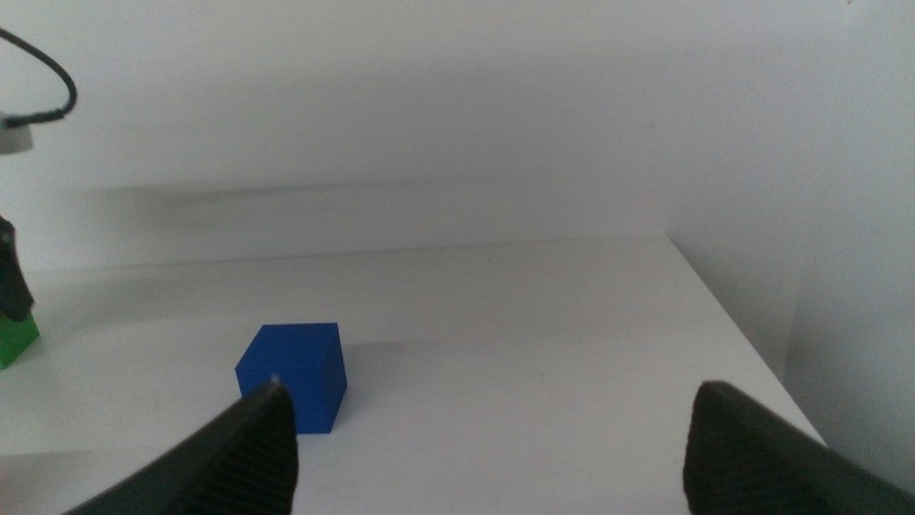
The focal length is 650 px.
From the hand's current position, the blue cube near x=293, y=351 is to the left.
Counting only the direction the gripper points, the blue cube near x=293, y=351 is ahead of the jaw tips by 0.255 metres.
